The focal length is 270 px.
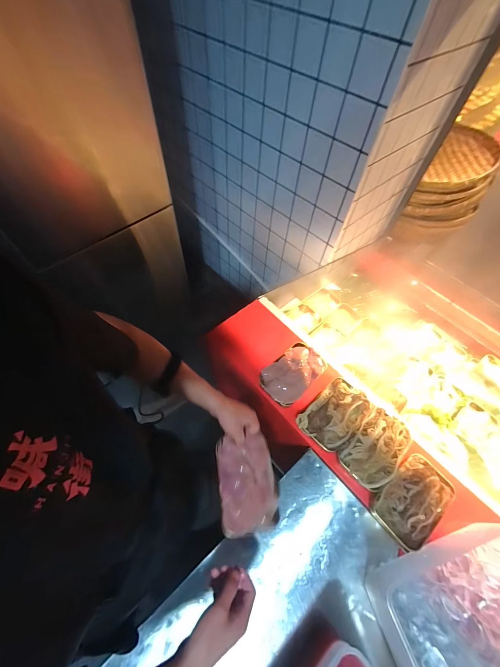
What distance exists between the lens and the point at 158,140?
1496mm

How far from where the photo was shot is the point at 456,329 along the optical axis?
1.27 metres

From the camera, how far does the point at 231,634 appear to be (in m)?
0.38

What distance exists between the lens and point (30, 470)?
187 millimetres

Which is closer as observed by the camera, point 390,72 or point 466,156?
point 390,72

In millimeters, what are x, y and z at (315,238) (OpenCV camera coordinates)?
(261, -375, 1090)

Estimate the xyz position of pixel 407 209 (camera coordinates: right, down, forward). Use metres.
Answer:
(0.819, -0.641, 1.433)

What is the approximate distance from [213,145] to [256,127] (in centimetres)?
32.3

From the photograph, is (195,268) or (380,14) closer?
(380,14)

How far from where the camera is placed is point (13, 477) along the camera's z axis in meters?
0.18

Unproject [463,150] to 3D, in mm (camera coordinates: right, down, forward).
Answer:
(1104, -943, 1438)

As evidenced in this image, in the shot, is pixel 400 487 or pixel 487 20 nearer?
pixel 400 487

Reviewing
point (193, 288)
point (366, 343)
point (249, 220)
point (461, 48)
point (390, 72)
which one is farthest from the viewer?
point (193, 288)

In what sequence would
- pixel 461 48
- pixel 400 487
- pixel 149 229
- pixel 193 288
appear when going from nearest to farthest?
pixel 400 487
pixel 461 48
pixel 149 229
pixel 193 288

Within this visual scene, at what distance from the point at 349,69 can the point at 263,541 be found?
44.11 inches

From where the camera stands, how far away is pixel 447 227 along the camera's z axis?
1.53 m

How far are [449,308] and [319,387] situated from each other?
1.01 metres

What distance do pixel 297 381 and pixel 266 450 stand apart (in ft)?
0.61

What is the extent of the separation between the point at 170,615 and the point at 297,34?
1374 millimetres

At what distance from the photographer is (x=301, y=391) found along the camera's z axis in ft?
2.19

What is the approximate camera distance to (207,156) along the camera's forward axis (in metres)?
1.30

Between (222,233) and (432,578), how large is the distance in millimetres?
1561

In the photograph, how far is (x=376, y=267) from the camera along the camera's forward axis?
1.45 m
